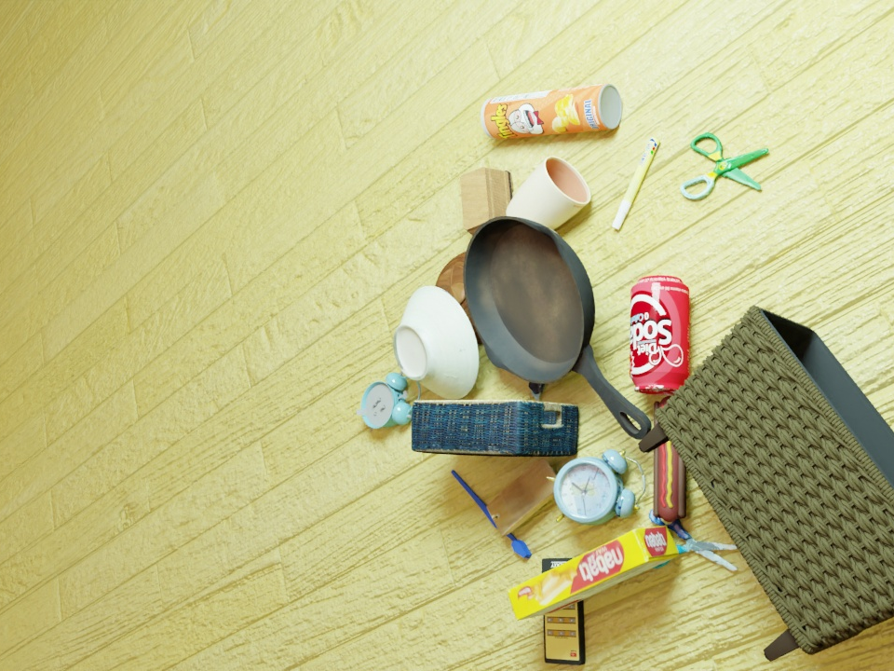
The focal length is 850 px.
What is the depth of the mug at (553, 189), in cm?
122.4
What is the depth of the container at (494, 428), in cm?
115.3
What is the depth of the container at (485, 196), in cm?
128.7
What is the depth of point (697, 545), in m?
1.031
